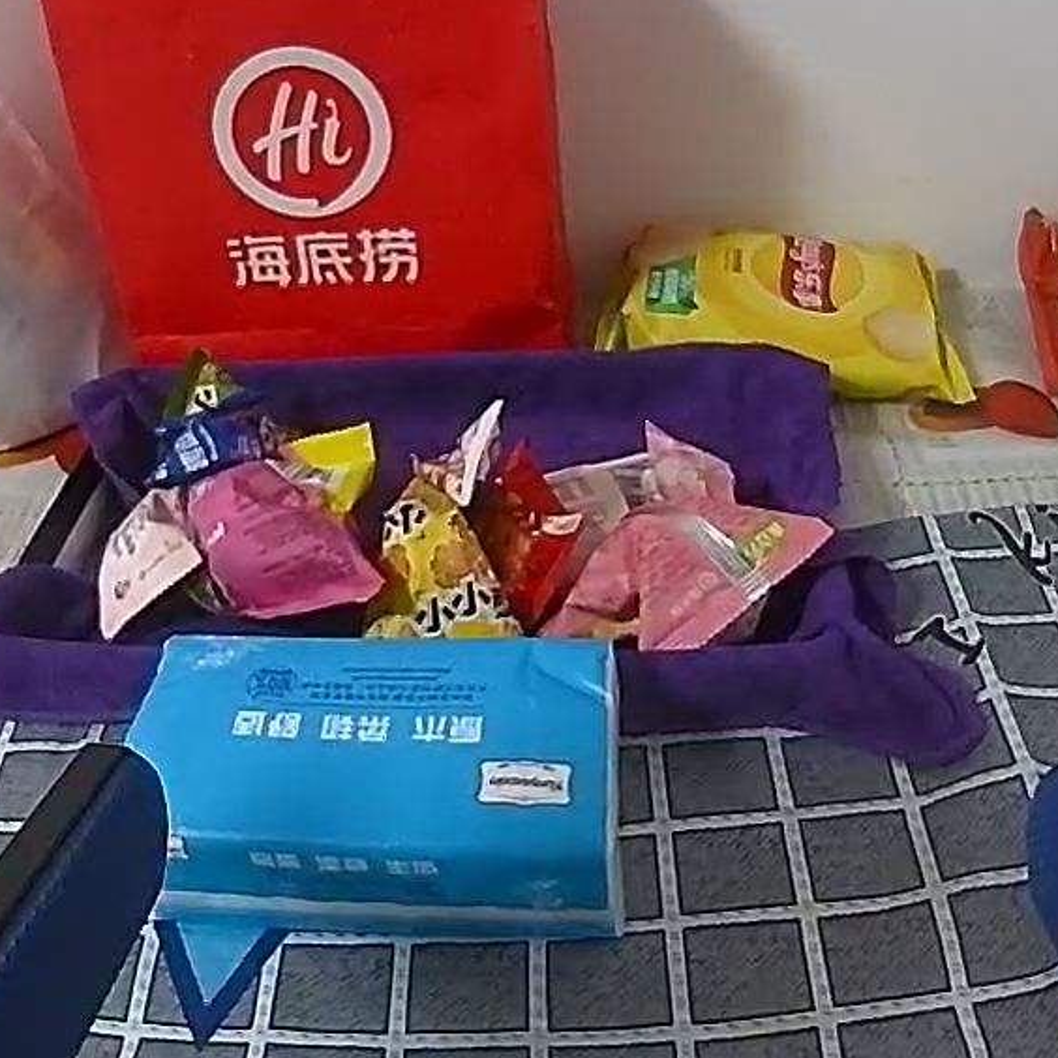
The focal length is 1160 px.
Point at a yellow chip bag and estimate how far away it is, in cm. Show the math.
Location: (852, 306)
Edge pixels: (620, 296), (943, 327)
Apparent span = √((943 - 620)² + (327 - 296)²) = 324 px
Real span ≈ 16.7 cm
Distance from the camera = focal length · real span / apparent span = 1160 · 16.7 / 324 = 59.8 cm
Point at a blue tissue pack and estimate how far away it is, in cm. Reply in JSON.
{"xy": [351, 788], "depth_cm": 32.1}
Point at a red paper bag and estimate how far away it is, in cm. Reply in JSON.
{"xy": [299, 51], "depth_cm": 47.7}
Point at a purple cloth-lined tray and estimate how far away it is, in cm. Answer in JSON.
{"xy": [820, 661], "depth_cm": 38.5}
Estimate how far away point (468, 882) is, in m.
0.314
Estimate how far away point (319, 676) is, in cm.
35.5
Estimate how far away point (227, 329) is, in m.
0.562
